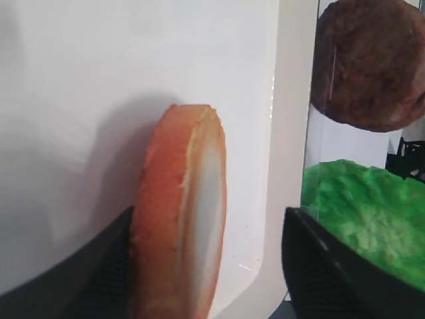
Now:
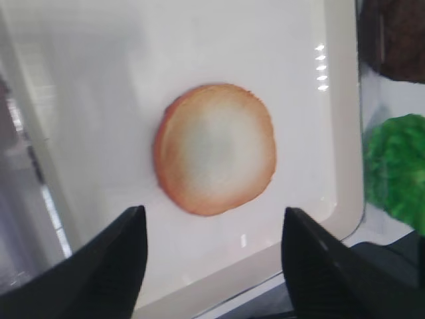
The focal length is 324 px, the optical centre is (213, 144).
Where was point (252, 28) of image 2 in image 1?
[206, 23]
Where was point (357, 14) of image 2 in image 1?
[315, 40]
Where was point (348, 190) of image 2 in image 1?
[279, 245]
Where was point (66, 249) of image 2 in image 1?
out of view
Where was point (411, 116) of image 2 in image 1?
[343, 162]
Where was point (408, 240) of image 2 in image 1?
hidden
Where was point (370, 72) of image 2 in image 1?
[316, 109]
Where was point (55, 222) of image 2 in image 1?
out of view
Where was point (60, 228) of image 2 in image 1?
out of view
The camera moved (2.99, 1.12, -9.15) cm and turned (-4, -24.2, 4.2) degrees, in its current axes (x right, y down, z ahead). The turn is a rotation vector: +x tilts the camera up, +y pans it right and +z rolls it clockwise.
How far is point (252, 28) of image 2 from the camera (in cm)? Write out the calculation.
Match in image 1: (206, 23)
Lens distortion: small
Without the rotation = (206, 23) rotated by (4, 24.2, -4.2) degrees = (341, -19)
Disparity in x = 341 - 252 = 89 px
Pixels from centre = 341 - 213 = 128 px
Depth = (focal length * move right - pixels from centre * move ahead) / disparity = (324 * 2.99 - 128 * (-9.15)) / 89 = (968.76 - (-1171.2)) / 89 = 2139.96 / 89 = 24.0 cm
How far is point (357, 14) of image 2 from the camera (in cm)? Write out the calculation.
Match in image 1: (315, 40)
Lens distortion: small
Without the rotation = (315, 40) rotated by (4, 24.2, -4.2) degrees = (495, -34)
Disparity in x = 495 - 357 = 138 px
Pixels from centre = 495 - 213 = 282 px
Depth = (focal length * move right - pixels from centre * move ahead) / disparity = (324 * 2.99 - 282 * (-9.15)) / 138 = (968.76 - (-2580.3)) / 138 = 3549.06 / 138 = 25.7 cm
